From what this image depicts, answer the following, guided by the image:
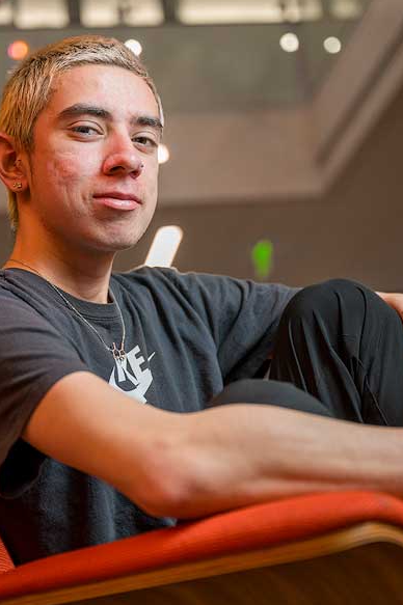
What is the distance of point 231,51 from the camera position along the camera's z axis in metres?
5.80

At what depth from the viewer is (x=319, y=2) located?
5.64 meters

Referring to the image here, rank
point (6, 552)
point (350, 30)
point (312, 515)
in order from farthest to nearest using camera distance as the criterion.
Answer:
1. point (350, 30)
2. point (6, 552)
3. point (312, 515)

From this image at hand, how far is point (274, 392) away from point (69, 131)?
606mm

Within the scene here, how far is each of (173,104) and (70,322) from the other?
4.76 meters

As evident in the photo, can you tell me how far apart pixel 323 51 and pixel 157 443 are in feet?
17.3

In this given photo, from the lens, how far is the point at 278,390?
0.86 m

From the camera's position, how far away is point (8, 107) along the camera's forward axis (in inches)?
54.7

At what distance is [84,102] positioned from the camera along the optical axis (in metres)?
1.31

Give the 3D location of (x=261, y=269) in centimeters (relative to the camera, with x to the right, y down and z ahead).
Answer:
(41, -23, 640)

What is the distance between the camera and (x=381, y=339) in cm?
120

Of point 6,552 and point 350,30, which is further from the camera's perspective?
point 350,30

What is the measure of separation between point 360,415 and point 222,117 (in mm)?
4866

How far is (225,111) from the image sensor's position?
5821 mm

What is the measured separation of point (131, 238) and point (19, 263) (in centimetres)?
17

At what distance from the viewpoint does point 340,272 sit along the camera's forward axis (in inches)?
260

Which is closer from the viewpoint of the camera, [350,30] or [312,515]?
[312,515]

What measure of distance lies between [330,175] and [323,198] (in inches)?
6.8

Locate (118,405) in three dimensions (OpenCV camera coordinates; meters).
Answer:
(-0.07, 0.09, 0.81)

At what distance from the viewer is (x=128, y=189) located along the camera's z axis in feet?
4.21

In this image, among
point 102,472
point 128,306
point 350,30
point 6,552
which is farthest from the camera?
point 350,30

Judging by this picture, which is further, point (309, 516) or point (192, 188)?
point (192, 188)

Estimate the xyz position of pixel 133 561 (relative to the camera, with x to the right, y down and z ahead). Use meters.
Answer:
(-0.05, 0.21, 0.74)
